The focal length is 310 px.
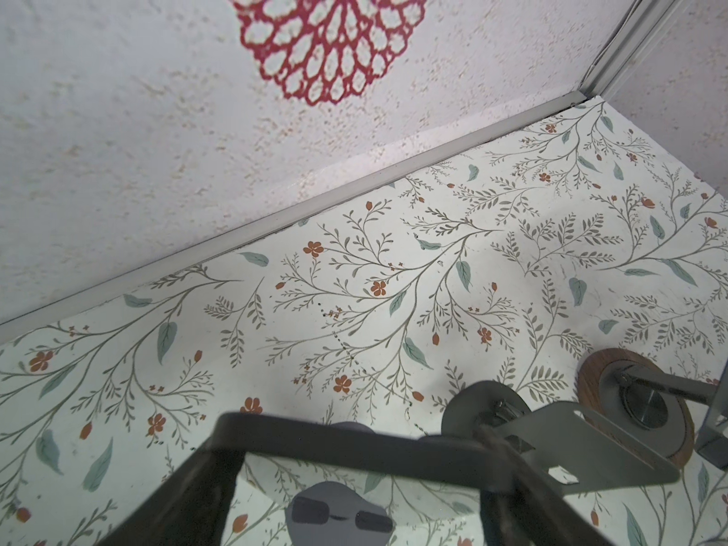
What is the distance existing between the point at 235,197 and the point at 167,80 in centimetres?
11.1

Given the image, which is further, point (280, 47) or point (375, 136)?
point (375, 136)

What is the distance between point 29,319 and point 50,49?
213 mm

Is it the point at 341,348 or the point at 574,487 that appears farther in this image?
the point at 341,348

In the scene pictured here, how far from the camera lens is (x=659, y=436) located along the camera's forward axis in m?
0.239

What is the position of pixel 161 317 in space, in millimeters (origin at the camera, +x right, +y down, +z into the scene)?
(-174, 36, 262)

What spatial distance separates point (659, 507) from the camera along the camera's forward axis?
8.92 inches

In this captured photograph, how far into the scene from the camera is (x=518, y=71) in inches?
15.23

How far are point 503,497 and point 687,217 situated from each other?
0.448 m

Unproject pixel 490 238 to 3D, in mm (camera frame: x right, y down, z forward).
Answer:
(130, -34, 318)

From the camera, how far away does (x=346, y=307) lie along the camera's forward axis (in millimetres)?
275

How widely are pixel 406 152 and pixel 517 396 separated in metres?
0.274

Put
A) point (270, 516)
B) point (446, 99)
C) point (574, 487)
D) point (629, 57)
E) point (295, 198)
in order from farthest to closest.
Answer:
point (629, 57)
point (446, 99)
point (295, 198)
point (270, 516)
point (574, 487)

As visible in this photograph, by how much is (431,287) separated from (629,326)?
188 mm

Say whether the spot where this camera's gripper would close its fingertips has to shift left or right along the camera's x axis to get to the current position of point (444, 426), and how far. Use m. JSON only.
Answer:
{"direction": "right", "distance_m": 0.063}

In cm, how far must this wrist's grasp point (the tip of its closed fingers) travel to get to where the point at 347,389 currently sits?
15.6

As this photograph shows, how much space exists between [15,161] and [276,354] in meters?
0.200

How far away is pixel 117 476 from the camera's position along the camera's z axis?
212 mm

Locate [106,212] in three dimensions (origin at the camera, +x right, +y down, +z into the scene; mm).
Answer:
(-199, -44, 234)

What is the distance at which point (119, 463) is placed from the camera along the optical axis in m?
0.215

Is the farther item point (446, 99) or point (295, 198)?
point (446, 99)

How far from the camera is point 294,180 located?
1.042 feet

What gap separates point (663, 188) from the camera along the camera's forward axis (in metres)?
0.364

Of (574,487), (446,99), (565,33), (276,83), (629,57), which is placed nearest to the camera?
(574,487)

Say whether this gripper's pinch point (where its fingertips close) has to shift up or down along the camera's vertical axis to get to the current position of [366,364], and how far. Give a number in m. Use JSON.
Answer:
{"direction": "down", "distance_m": 0.022}

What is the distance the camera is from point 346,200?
336 millimetres

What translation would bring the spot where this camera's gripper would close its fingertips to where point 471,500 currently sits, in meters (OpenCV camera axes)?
(0.027, 0.002, -0.021)
